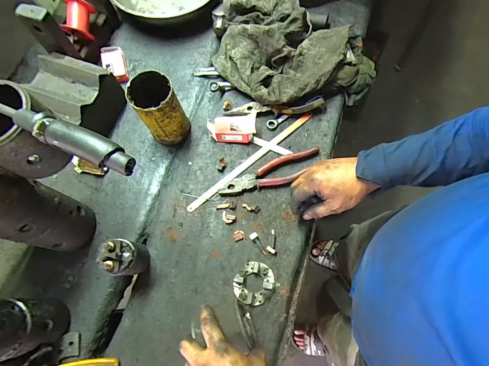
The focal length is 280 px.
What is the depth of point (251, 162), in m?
0.529
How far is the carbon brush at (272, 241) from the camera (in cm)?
49.2
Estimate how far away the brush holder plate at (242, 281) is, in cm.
47.3
